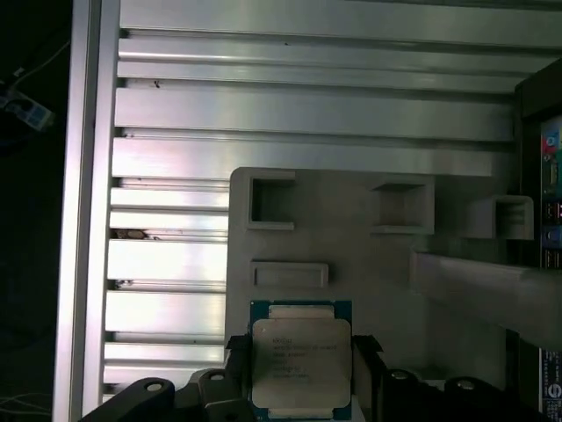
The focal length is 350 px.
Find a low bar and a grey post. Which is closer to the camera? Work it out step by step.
Low bar: pixel (290, 275), depth: about 25.4 cm
Grey post: pixel (479, 285), depth: about 17.9 cm
Depths: 17.9 < 25.4
Closer to the camera: grey post
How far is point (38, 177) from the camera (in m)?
1.059
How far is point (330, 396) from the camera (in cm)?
14.2
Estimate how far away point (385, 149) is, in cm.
27.5
